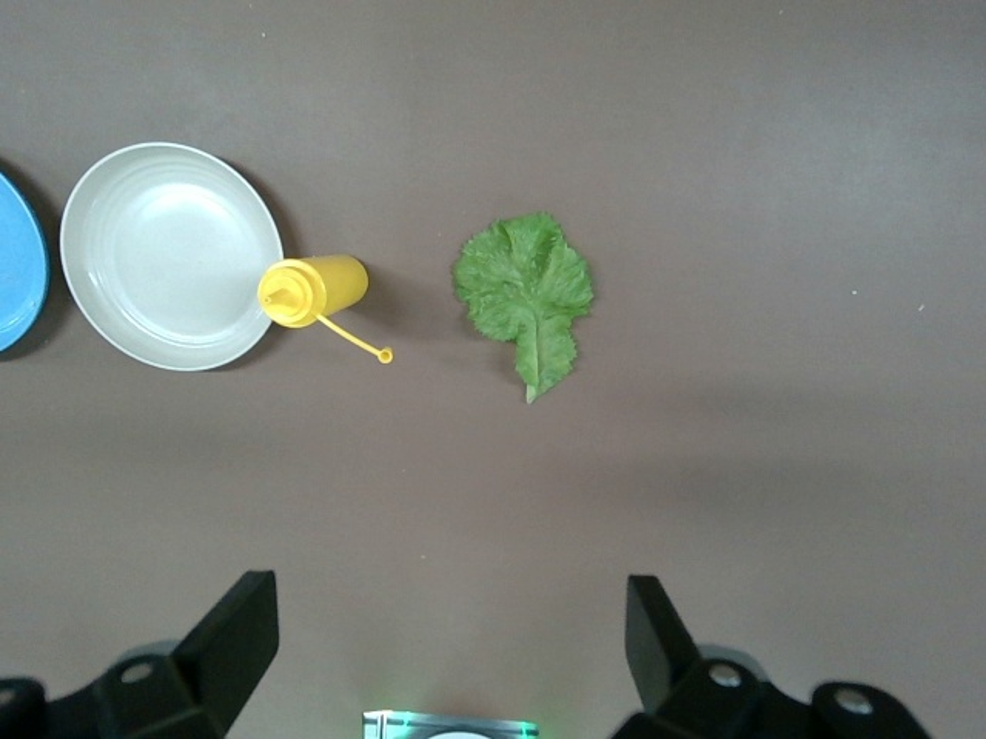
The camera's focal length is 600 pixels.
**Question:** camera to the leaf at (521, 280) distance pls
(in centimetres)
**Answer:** 52.6 centimetres

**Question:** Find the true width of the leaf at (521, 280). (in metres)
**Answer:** 0.110 metres

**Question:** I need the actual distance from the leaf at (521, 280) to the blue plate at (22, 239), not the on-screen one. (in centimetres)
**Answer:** 44.8 centimetres

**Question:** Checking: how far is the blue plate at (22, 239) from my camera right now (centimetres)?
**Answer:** 52.9 centimetres

